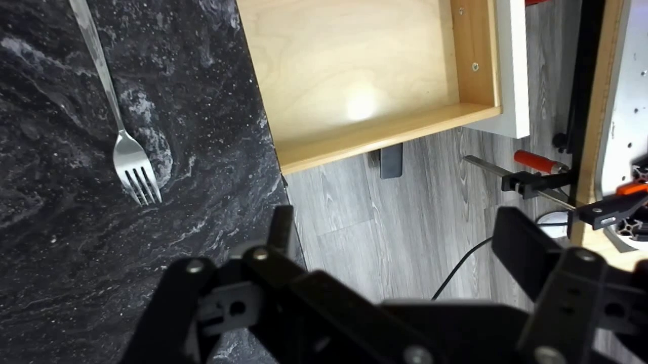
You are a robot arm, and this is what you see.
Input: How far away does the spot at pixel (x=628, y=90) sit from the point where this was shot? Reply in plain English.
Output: From where the picture was taken, the spot at pixel (x=628, y=90) is about 42.3 centimetres away.
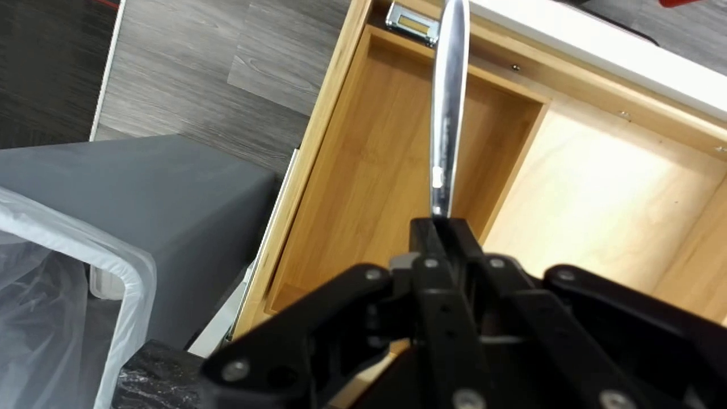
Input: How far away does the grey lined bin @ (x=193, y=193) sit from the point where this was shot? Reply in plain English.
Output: From where the picture was taken, the grey lined bin @ (x=193, y=193) is about 74.5 centimetres away.
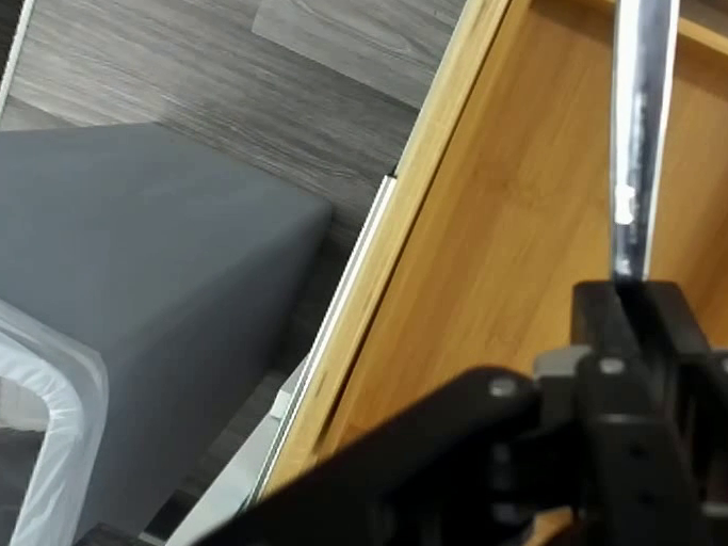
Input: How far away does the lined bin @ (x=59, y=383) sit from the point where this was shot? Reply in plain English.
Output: From where the picture was taken, the lined bin @ (x=59, y=383) is about 47.7 centimetres away.
